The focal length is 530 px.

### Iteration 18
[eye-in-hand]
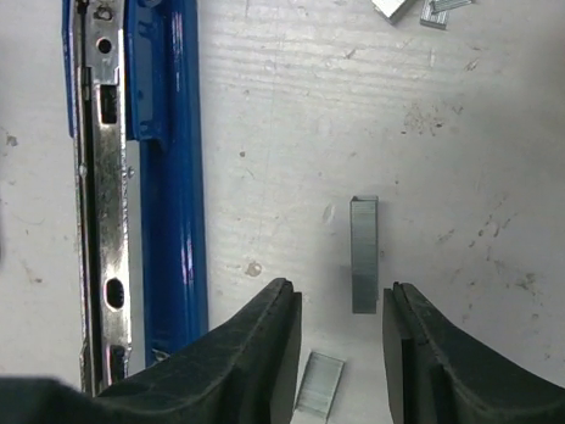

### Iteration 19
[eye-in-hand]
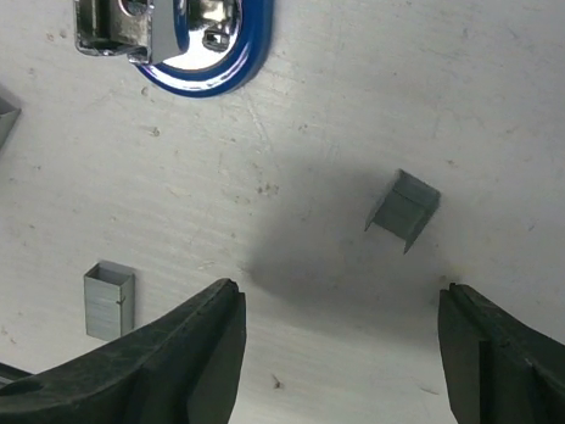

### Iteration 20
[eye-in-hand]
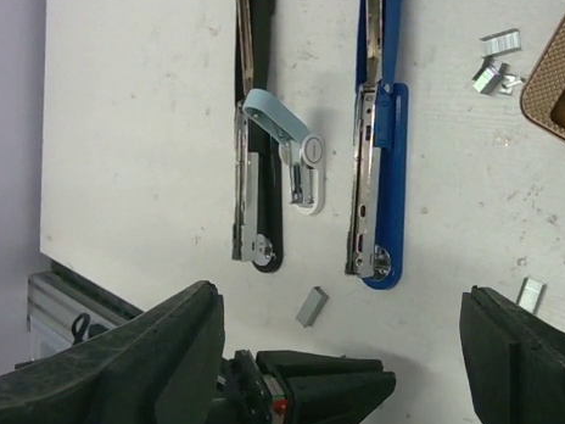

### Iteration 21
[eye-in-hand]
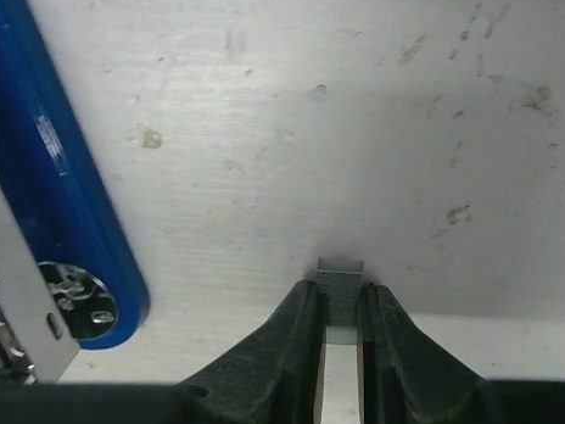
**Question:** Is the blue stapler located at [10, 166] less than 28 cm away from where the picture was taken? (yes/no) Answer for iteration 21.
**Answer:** Yes.

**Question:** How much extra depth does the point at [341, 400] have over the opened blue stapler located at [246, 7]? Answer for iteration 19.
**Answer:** 5.3 cm.

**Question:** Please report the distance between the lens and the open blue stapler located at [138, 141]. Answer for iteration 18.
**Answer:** 15.9 cm.

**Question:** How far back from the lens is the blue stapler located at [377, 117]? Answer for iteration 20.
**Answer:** 36.8 cm.

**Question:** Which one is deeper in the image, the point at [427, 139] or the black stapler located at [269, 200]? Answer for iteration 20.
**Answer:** The black stapler located at [269, 200].

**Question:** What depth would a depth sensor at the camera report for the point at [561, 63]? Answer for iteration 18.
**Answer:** 14.9 cm.

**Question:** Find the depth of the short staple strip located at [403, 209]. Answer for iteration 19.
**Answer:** 13.7 cm.

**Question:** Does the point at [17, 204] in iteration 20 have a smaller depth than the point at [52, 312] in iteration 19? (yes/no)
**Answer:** No.

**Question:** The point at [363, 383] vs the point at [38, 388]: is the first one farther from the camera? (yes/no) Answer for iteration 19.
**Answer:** Yes.

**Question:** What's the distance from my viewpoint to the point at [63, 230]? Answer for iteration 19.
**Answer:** 17.4 cm.

